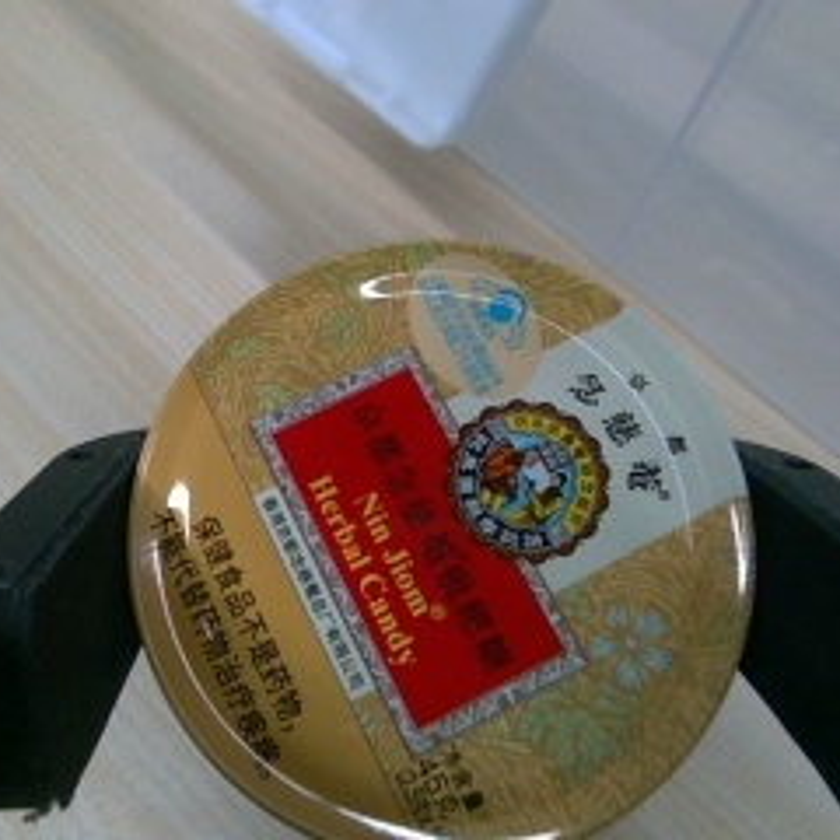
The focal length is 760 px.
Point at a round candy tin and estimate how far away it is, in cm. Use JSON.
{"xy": [439, 526], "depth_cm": 7.8}
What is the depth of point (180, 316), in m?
0.184
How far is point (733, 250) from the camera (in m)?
0.189
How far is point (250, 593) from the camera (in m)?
0.077
